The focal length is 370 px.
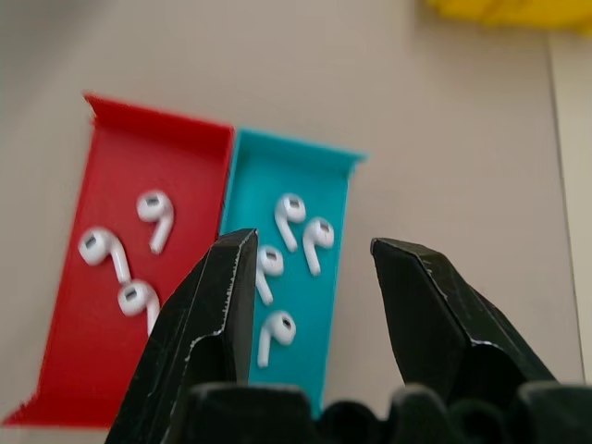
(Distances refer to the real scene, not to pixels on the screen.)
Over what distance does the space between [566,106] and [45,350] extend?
371 millimetres

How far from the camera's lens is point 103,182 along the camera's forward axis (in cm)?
19.3

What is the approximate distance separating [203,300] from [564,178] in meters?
0.29

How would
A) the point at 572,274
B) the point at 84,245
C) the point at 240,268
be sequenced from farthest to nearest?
the point at 572,274
the point at 84,245
the point at 240,268

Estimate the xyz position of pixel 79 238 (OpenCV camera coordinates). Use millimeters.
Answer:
(-110, 9, 187)

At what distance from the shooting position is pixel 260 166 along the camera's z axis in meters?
0.21

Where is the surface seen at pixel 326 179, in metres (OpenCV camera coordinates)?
(0.021, -0.025, 0.218)

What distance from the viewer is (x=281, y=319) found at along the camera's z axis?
19.7 cm

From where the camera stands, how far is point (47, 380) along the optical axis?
0.577ft

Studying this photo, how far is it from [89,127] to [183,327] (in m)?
0.18

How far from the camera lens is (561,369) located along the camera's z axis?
0.24 metres

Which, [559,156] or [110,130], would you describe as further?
[559,156]

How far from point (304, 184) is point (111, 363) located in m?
0.14

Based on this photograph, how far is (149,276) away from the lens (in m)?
0.19

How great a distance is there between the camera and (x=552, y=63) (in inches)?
10.68

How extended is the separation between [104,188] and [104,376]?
0.10 metres

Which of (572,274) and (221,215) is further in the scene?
(572,274)

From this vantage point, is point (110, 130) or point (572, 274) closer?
point (110, 130)

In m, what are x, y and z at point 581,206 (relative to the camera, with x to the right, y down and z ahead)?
(0.211, -0.010, 0.260)

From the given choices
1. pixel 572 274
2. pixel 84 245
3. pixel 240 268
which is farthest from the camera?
pixel 572 274

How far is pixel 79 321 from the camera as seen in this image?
0.18 m

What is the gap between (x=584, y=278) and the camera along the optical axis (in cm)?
25.2

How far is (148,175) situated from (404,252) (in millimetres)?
159
